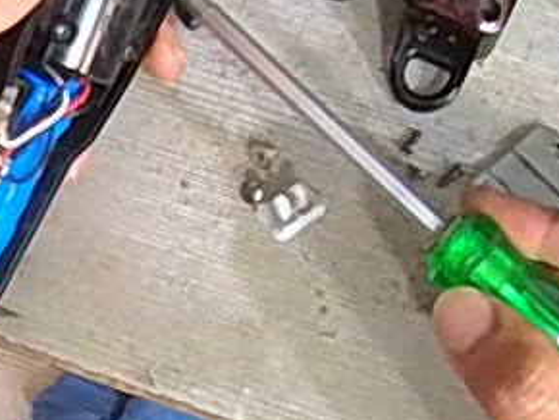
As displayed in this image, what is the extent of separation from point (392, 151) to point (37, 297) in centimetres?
12.2

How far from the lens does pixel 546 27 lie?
37.2cm

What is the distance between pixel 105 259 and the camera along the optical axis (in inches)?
13.24

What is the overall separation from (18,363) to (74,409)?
0.046 meters

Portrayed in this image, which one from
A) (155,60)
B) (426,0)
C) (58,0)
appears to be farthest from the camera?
(426,0)

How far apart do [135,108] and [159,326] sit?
7.5 cm

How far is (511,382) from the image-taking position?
0.255 metres

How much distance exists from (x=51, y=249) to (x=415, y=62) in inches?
5.31

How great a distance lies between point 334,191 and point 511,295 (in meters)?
0.087

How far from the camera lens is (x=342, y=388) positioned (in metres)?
0.321

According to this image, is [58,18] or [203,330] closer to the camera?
[58,18]

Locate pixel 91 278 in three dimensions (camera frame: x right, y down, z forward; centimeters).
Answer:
(-5.8, 2.1, 33.4)

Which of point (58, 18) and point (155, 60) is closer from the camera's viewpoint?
point (58, 18)

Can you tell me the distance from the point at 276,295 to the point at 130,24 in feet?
0.310

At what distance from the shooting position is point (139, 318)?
1.079ft

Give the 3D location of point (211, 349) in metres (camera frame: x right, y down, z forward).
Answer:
(-0.021, 0.042, 0.325)

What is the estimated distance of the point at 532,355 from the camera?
256 millimetres

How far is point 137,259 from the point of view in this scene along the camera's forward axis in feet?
1.104

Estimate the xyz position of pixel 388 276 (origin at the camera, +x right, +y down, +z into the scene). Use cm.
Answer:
(3.4, 2.1, 33.5)

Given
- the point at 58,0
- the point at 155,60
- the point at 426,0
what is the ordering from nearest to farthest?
the point at 58,0
the point at 155,60
the point at 426,0

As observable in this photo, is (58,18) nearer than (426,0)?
Yes

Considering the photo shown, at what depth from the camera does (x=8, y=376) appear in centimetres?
59.9

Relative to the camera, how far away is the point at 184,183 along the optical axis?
1.139 feet
